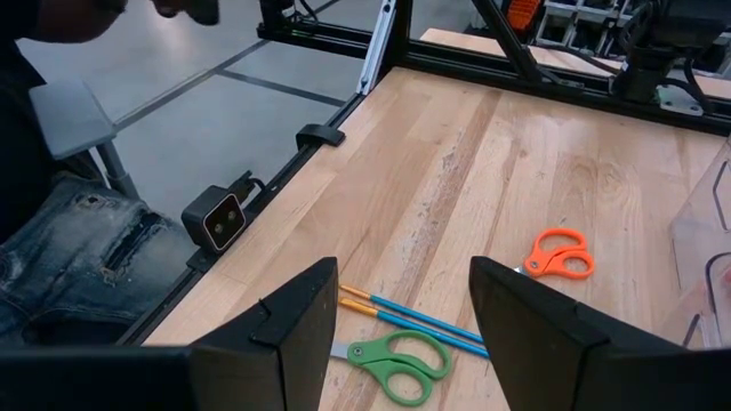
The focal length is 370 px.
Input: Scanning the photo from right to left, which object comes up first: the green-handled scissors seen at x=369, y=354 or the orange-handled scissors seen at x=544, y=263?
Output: the orange-handled scissors
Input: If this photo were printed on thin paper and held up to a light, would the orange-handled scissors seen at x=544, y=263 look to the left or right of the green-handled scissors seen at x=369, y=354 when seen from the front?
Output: right
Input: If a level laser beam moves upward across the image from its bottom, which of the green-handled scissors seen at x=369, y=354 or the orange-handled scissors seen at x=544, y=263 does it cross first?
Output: the green-handled scissors
